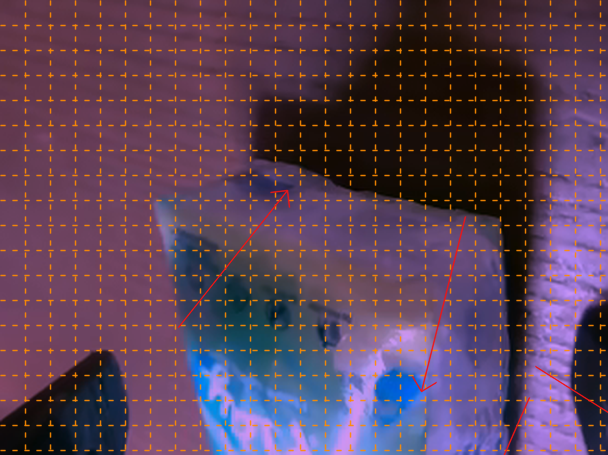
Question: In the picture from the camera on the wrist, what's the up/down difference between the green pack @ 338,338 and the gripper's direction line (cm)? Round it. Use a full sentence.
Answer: The up/down move of the end effector in its own frame that lines it up with the green pack @ 338,338 is 2 cm up.

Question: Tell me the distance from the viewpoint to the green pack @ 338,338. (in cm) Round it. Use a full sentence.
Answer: Looking through the camera, the green pack @ 338,338 is about 8 cm away.

